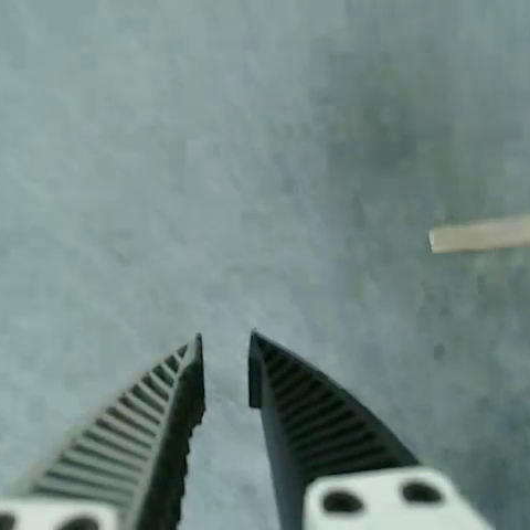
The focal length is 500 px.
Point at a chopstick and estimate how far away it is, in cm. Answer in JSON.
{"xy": [522, 229], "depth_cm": 30.4}
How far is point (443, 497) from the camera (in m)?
0.074
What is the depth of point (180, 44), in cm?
39.0
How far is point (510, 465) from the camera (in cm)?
27.9
